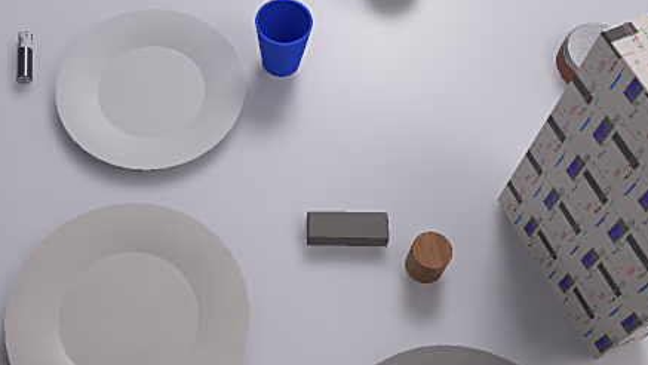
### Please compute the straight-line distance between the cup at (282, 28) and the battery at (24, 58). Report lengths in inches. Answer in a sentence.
The segment joining the cup at (282, 28) and the battery at (24, 58) has a length of 12 in.

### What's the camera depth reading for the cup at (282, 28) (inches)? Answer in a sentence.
The cup at (282, 28) is at a depth of 40 in.

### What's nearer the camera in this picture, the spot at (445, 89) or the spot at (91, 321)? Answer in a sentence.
Between the spot at (445, 89) and the spot at (91, 321), the one closer to the camera is the spot at (91, 321).

